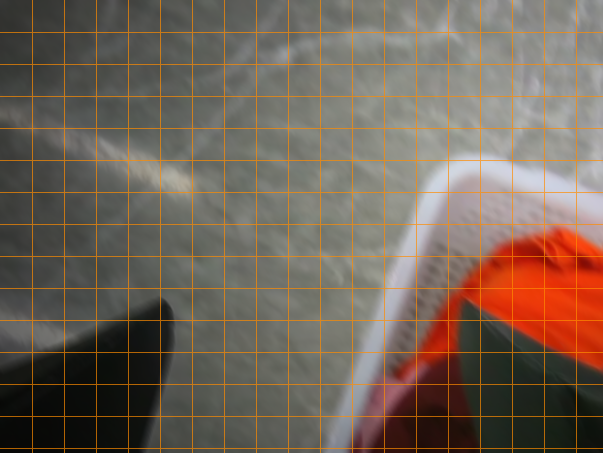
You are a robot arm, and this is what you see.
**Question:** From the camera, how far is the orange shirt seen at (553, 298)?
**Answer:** 32.3 cm

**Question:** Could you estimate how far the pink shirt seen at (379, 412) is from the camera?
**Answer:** 32.8 cm

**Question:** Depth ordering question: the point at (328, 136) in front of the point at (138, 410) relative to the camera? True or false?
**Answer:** False

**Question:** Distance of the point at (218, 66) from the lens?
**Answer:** 40.8 cm

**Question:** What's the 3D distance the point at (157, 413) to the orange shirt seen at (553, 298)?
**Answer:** 30.2 cm

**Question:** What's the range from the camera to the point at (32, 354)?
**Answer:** 38.0 cm

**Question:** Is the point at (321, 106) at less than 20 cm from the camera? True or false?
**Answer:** False

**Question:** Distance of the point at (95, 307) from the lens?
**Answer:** 38.5 cm

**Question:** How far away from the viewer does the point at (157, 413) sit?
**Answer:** 38.0 cm

